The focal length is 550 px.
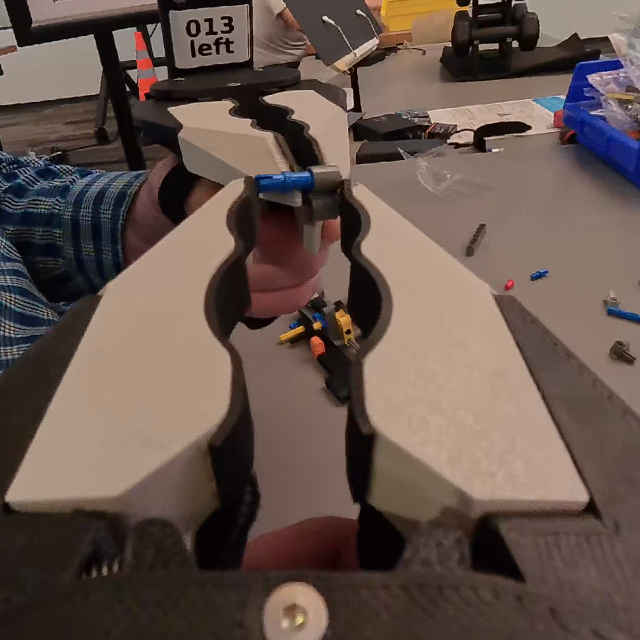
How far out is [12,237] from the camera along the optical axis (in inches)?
12.96

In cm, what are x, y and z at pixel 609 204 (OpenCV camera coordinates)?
(29.6, -12.6, 56.1)

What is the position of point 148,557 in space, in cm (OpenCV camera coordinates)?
(-1.8, 2.3, 6.1)

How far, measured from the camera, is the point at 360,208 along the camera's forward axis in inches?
4.60

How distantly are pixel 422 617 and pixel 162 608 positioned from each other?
0.023 meters

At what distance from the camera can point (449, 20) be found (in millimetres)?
1541

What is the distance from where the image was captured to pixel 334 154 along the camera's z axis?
0.162 metres

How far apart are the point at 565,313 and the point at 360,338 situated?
0.154 metres

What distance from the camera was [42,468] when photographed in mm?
68

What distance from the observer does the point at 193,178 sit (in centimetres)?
20.7

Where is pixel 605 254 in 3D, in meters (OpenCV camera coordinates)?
(0.248, -0.065, 0.484)

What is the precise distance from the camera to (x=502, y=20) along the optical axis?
1.174 meters

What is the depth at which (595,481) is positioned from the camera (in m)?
0.070

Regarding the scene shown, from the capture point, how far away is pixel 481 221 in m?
0.557
